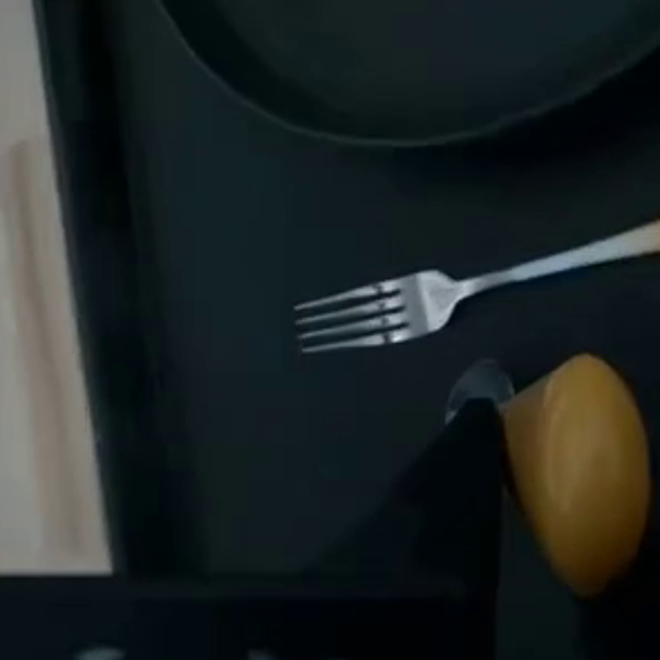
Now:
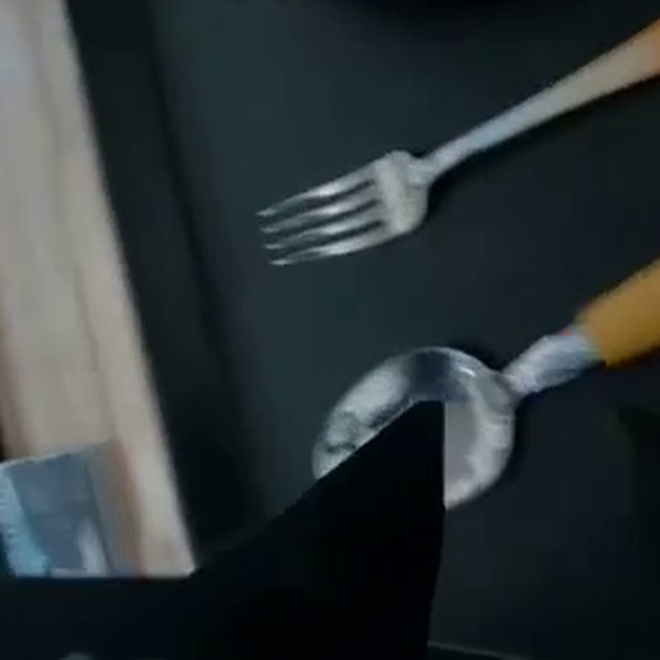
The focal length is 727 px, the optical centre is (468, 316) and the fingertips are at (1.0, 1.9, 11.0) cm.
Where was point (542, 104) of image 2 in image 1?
[570, 256]
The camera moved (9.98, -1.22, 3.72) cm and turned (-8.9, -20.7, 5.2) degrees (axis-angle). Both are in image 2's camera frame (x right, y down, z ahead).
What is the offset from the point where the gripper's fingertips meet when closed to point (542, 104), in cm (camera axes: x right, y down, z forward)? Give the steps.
Same point in image 1: (570, 256)
Lens distortion: small
Corrected for the turn = (570, 256) rotated by (8.9, 20.7, -5.2) degrees = (861, 99)
Disparity in x = 861 - 542 = 319 px
Pixels from centre = 861 - 468 = 393 px
Depth = (focal length * move right - pixels from centre * move ahead) / disparity = (727 * 9.98 - 393 * 3.72) / 319 = (7255.46 - 1461.96) / 319 = 5793.5 / 319 = 18.2 cm
Right of the camera = (x - centre x) * depth / focal length = (542 - 468) * 18.2 / 727 = 1.9 cm
Down from the camera = (y - centre y) * depth / focal length = (104 - 316) * 18.2 / 727 = -5.3 cm
Offset = (right, down, depth) - fingertips = (1.9, -5.3, 18.2) - (1.0, 1.9, 11.0) = (0.9, -7.2, 7.2) cm
Between the fingers? no
